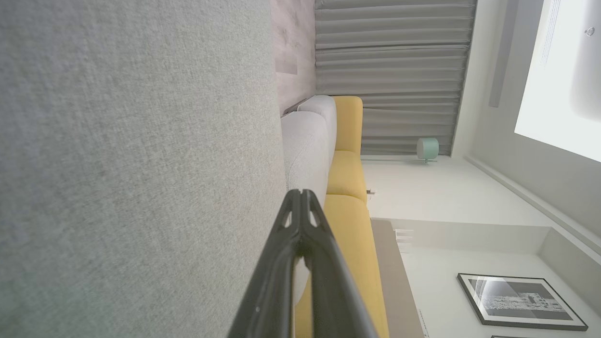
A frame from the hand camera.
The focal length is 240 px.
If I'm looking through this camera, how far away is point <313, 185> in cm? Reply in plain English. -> The camera is 91.0 centimeters from point <313, 185>.
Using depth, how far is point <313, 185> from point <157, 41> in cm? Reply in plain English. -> Approximately 79.9 centimeters.
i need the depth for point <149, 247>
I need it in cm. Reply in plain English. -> It's 13.0 centimeters away.
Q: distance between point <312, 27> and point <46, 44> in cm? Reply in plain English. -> Close to 340.3 centimeters.
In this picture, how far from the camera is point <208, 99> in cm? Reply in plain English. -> 17.9 centimeters from the camera.
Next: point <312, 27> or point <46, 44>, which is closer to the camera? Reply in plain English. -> Pretty sure it's point <46, 44>.
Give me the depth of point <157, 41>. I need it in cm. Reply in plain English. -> The camera is 13.4 centimeters from point <157, 41>.
